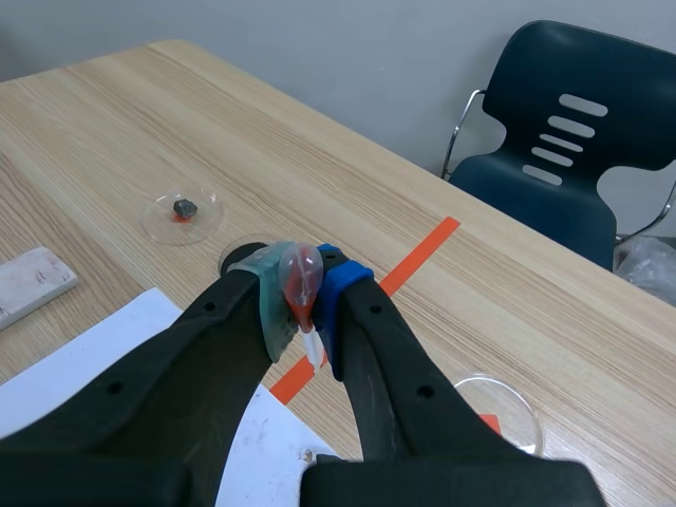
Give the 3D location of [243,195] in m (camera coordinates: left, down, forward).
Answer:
(0.129, -0.071, 0.526)

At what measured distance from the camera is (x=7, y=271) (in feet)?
1.292

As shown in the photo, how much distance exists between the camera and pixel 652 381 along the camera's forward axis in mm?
421

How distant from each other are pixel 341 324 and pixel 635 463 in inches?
16.04

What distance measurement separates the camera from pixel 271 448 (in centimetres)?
33.4

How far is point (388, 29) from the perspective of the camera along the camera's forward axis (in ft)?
3.348

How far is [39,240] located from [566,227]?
1.045 meters

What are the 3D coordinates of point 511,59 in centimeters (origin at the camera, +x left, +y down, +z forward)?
(-38.3, -44.1, 93.9)

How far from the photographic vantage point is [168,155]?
0.561 metres

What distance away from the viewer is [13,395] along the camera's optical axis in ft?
1.092

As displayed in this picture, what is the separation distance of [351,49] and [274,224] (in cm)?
76.7

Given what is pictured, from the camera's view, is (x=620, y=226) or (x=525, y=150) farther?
(x=620, y=226)

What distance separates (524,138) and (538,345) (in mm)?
792

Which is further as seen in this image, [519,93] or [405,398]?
[519,93]

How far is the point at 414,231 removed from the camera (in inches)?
20.47

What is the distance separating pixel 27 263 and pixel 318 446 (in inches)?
13.14

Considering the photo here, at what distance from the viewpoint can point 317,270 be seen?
104mm

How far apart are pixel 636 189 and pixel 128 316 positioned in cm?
127.5

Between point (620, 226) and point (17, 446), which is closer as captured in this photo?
point (17, 446)

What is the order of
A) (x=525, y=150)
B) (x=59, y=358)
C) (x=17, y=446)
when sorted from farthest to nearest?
1. (x=525, y=150)
2. (x=59, y=358)
3. (x=17, y=446)

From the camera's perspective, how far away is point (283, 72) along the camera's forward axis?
115.5cm

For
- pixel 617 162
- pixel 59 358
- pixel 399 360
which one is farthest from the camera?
pixel 617 162

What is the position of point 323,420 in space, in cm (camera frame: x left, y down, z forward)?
(1.8, 14.5, 35.3)
